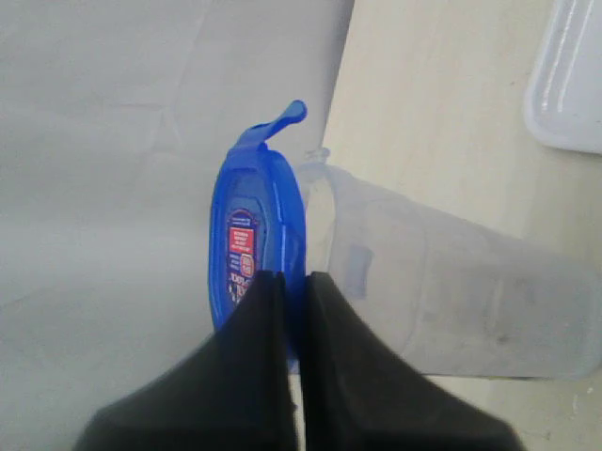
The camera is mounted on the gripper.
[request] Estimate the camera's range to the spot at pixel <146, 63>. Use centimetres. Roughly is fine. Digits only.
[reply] 47
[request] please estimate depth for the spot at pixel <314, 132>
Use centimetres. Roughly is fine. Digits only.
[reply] 55
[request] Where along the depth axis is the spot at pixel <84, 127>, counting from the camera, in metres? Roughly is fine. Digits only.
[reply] 0.46
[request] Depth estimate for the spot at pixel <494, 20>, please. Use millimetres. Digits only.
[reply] 331
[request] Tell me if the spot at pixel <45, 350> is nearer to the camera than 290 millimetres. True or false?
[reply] False
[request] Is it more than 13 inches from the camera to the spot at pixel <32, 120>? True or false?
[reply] True
